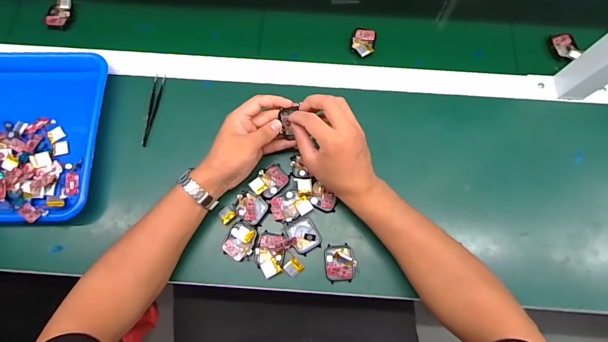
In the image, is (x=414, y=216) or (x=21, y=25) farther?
(x=21, y=25)

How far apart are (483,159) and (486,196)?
5.5 centimetres

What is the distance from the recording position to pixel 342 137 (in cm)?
38.1

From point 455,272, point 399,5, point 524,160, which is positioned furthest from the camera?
point 399,5

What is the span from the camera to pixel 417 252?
1.271 feet

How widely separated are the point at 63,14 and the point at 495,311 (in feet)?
2.389

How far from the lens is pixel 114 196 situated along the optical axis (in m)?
0.469

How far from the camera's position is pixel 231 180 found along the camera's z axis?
1.445 feet

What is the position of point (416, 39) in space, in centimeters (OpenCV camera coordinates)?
(18.5, -21.7, 56.0)

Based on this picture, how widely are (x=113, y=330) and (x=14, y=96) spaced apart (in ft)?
1.225

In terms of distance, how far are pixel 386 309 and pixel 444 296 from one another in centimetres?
27.4

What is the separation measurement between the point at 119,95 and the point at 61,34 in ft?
0.567

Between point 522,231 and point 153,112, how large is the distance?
0.546 metres

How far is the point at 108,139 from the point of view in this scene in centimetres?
47.6

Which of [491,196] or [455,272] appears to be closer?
[455,272]

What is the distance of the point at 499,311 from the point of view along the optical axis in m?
0.351

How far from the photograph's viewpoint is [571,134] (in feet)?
1.599

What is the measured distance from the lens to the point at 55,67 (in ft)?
1.600

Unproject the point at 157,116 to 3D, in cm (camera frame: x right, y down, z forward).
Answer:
(-21.7, -8.0, 50.2)

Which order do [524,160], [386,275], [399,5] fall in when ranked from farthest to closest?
[399,5] → [524,160] → [386,275]

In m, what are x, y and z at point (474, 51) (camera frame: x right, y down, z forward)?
(0.267, -0.186, 0.533)

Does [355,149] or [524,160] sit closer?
[355,149]

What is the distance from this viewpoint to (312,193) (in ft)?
1.522
